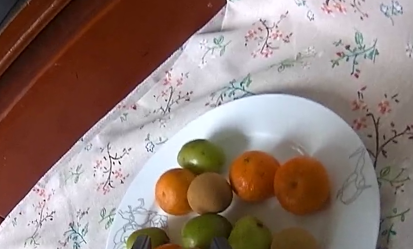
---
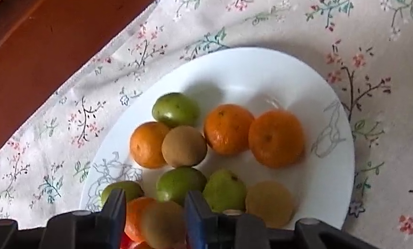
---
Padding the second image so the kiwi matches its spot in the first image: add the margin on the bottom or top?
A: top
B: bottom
A
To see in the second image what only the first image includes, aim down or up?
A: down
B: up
B
